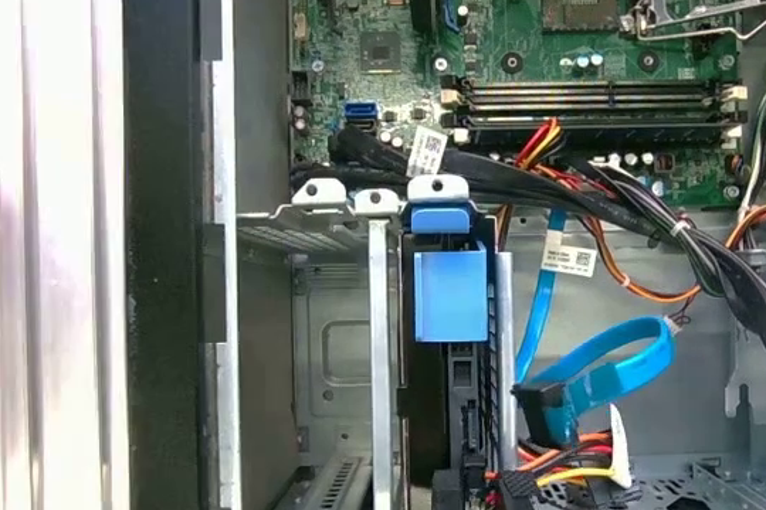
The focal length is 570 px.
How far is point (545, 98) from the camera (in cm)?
29.7
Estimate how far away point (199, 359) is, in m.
0.15
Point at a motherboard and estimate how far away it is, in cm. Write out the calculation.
Pixel: (473, 37)
Endpoints: (291, 71), (736, 71)
Apparent size = 736 - 291 = 445 px
Physical size ≈ 24.1 cm
Depth = focal length × physical size / apparent size = 570 × 24.1 / 445 = 30.9 cm
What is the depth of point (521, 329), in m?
0.31
